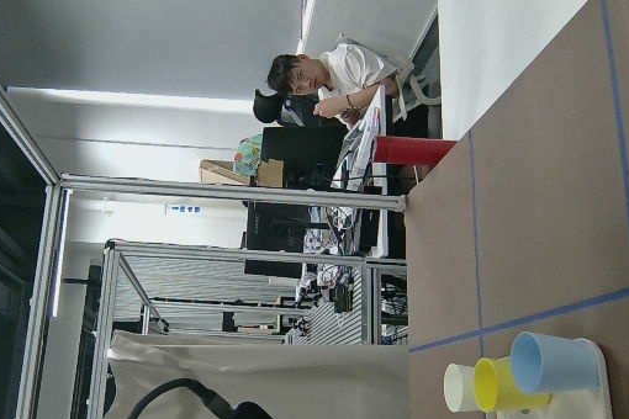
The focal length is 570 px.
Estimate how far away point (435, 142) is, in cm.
137.3
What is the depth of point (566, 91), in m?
0.800
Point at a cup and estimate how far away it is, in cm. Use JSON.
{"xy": [549, 364], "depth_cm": 66.9}
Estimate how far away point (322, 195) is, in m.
1.477
